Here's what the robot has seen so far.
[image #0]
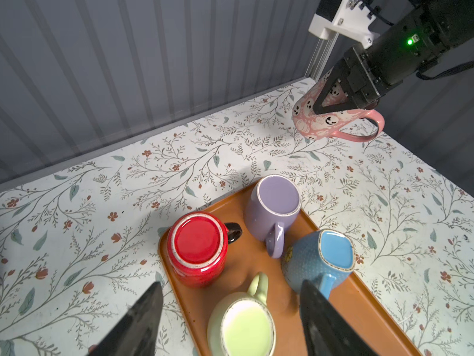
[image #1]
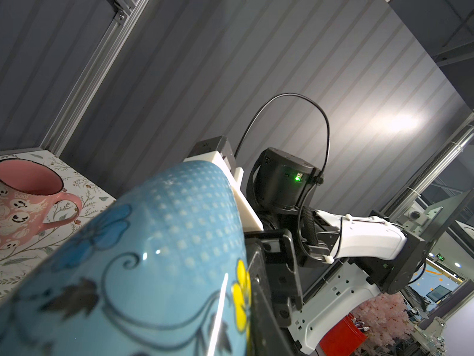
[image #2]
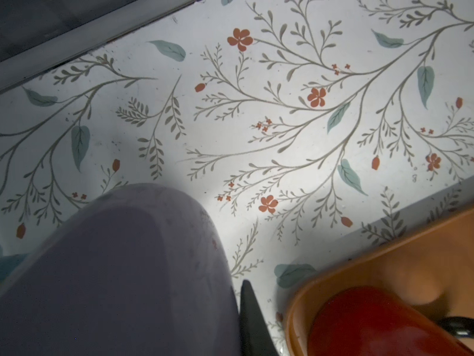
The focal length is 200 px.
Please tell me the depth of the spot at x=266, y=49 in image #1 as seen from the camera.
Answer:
The depth of the spot at x=266, y=49 in image #1 is 59.5 centimetres.
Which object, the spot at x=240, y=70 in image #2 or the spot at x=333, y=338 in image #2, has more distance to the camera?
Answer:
Measured from the camera, the farther of the spot at x=240, y=70 in image #2 and the spot at x=333, y=338 in image #2 is the spot at x=240, y=70 in image #2.
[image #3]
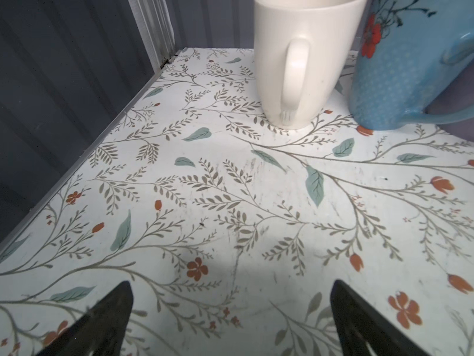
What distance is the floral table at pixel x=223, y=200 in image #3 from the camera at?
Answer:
The depth of the floral table at pixel x=223, y=200 in image #3 is 17.0 centimetres.
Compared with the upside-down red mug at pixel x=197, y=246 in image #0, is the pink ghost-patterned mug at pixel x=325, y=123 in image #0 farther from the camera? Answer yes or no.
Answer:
Yes.
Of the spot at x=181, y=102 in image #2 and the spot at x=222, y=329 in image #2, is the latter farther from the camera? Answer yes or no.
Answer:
No.
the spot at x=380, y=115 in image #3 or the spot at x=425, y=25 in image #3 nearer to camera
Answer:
Weighing the spot at x=380, y=115 in image #3 against the spot at x=425, y=25 in image #3 for camera distance, the nearer is the spot at x=425, y=25 in image #3.
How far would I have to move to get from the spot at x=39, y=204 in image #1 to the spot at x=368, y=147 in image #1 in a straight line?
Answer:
The spot at x=368, y=147 in image #1 lies at a distance from the spot at x=39, y=204 in image #1 of about 85.5 centimetres.
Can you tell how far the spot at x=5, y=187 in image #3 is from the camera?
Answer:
The depth of the spot at x=5, y=187 in image #3 is 20.7 centimetres.
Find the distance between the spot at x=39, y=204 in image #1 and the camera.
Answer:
The spot at x=39, y=204 in image #1 is at a depth of 30.9 centimetres.
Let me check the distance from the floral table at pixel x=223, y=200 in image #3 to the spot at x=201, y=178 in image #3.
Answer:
The actual distance between the floral table at pixel x=223, y=200 in image #3 and the spot at x=201, y=178 in image #3 is close to 3.2 centimetres.
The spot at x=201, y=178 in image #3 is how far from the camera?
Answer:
The spot at x=201, y=178 in image #3 sits 18.5 centimetres from the camera.
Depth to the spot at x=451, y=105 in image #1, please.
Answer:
The camera sees the spot at x=451, y=105 in image #1 at a depth of 66.8 centimetres.
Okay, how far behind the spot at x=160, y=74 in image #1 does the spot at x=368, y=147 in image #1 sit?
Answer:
The additional distance from the camera to the spot at x=368, y=147 in image #1, beyond the spot at x=160, y=74 in image #1, is 8.9 centimetres.
